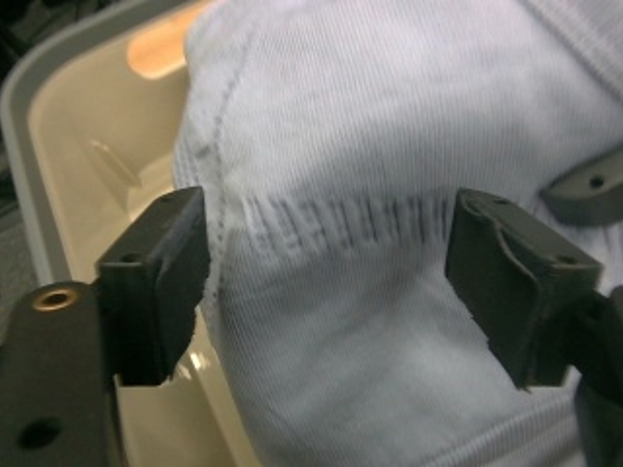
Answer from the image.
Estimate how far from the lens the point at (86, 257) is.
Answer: 0.154 m
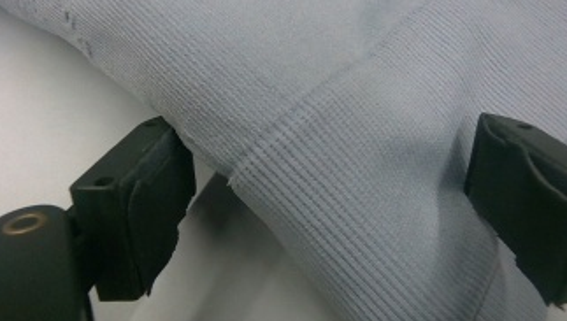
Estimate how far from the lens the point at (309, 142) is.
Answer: 0.081 m
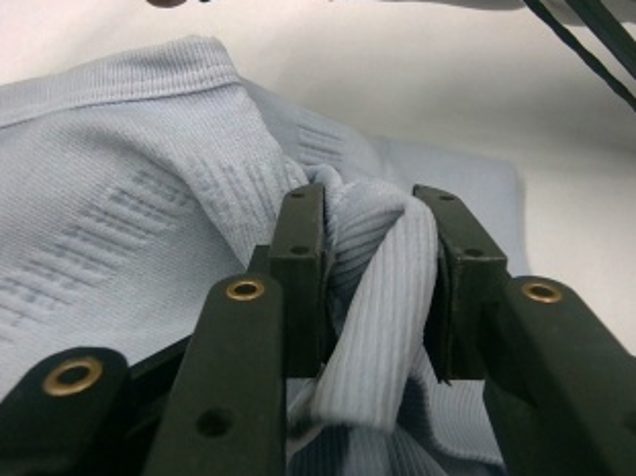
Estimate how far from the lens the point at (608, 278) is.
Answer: 0.155 m
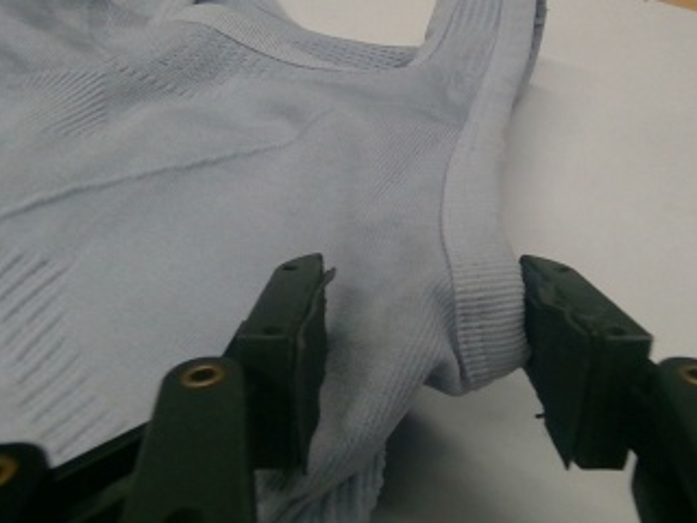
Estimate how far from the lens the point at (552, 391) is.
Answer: 0.078 m
